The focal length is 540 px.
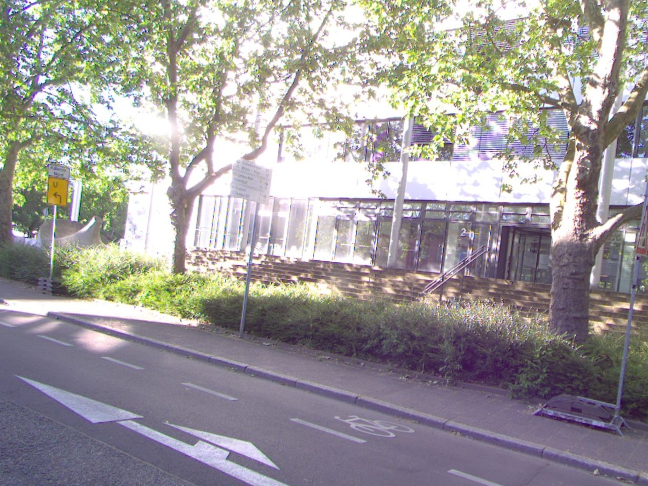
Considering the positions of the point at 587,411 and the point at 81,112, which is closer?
the point at 587,411

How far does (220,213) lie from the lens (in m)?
33.7

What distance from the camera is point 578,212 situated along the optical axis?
822 cm

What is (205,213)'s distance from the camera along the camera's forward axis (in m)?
35.1

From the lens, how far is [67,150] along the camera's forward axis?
76.1ft

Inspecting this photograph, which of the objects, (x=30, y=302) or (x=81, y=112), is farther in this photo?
(x=81, y=112)

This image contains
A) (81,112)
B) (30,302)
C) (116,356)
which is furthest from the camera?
(81,112)

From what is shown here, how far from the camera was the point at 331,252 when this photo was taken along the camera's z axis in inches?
1143

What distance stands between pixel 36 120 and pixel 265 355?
15.2 m

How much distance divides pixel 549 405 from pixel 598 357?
3.69ft

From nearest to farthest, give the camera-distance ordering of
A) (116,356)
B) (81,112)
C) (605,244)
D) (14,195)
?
(605,244) → (116,356) → (81,112) → (14,195)

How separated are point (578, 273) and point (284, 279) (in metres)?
14.0

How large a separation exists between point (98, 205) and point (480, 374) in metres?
56.9

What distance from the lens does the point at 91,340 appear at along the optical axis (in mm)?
10128

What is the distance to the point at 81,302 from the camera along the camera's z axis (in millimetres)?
15359

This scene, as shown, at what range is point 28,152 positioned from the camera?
23.1m

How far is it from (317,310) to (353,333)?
1.33m

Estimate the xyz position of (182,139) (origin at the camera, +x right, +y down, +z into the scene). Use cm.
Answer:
(-426, -300, 1780)

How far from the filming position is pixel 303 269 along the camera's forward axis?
849 inches

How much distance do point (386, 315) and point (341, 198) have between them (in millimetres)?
18393

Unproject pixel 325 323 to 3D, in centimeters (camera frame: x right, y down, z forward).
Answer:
(4, 155, 1080)

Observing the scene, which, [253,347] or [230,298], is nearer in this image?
[253,347]

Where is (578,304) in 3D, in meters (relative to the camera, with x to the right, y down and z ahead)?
(4.01, 0.93, 8.03)
